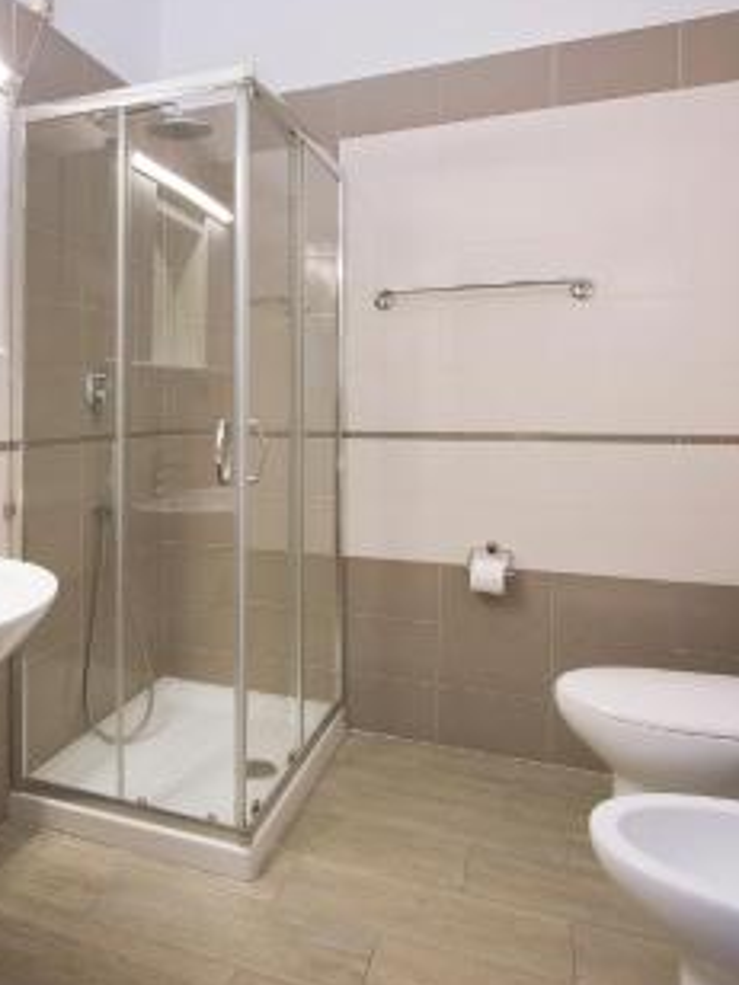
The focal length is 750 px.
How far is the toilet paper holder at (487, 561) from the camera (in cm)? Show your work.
Edges: (490, 541), (490, 588)
Actual size ≈ 14.9 cm
Size in the image = 588 - 541 = 47 px
Distance from the camera = focal length * actual size / size in the image = 750 * 14.9 / 47 = 237.8 cm
